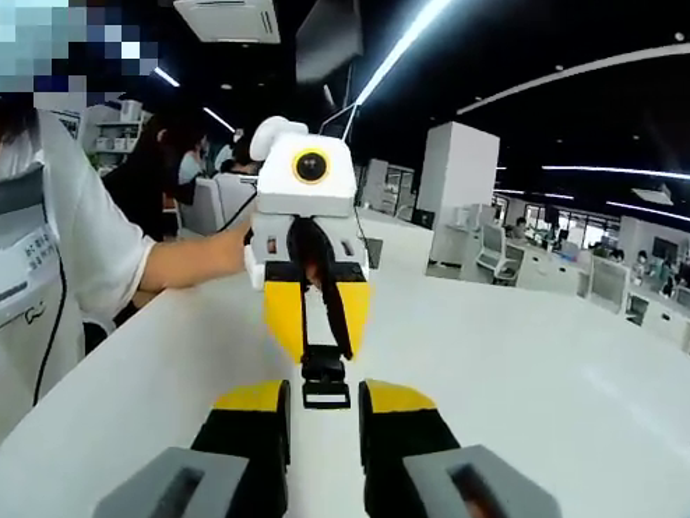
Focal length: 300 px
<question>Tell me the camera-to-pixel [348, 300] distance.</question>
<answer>16 centimeters</answer>
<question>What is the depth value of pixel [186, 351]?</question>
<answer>24 centimeters</answer>
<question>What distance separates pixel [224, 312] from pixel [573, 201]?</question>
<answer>604 centimeters</answer>
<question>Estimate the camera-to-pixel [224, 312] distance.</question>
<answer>34 centimeters</answer>
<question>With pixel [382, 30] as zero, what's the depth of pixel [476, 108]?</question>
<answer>144 centimeters</answer>
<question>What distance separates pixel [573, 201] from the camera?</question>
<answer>424 centimeters</answer>
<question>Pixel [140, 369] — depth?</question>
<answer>19 centimeters</answer>
